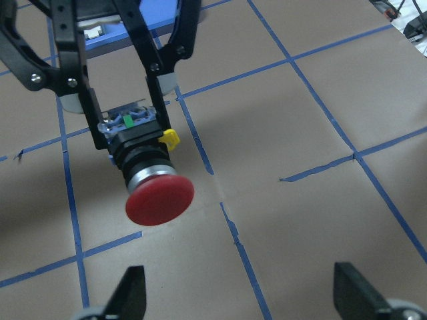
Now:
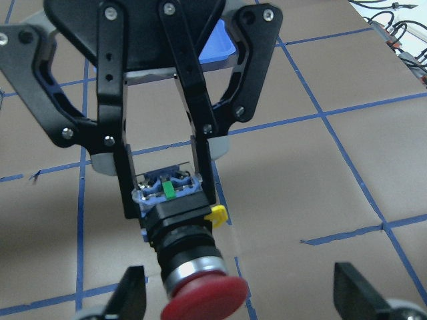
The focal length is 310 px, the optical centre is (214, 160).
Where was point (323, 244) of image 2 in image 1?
[300, 179]
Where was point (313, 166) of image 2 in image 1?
[285, 110]
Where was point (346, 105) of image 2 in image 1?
[313, 47]
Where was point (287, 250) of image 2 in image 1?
[268, 189]
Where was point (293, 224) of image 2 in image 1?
[271, 165]
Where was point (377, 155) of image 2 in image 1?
[345, 91]
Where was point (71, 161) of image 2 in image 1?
[52, 136]
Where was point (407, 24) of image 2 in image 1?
out of view
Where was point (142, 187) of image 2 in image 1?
[106, 121]
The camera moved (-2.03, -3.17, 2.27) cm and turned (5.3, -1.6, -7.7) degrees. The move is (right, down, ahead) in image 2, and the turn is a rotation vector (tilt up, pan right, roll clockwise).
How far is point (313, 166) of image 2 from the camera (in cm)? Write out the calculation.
Same point in image 1: (285, 110)
Lens distortion: small
With the camera's turn undone = (285, 110) rotated by (-5.3, 1.6, 7.7) degrees = (298, 149)
Disparity in y = 149 − 166 = -17 px
Pixels from centre = 149 − 160 = -11 px
Depth = (focal length × move down − pixels from centre × move ahead) / disparity = (310 × (-3.17) − (-11) × 2.27) / (-17) = (-982.7 − (-24.97)) / (-17) = -957.73 / (-17) = 56.3 cm
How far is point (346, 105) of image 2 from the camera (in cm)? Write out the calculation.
Same point in image 1: (313, 47)
Lens distortion: small
With the camera's turn undone = (313, 47) rotated by (-5.3, 1.6, 7.7) degrees = (332, 92)
Disparity in x = 332 − 346 = -14 px
Pixels from centre = 332 − 214 = 118 px
Depth = (focal length × move right − pixels from centre × move ahead) / disparity = (310 × (-2.03) − 118 × 2.27) / (-14) = (-629.3 − 267.86) / (-14) = -897.16 / (-14) = 64.1 cm
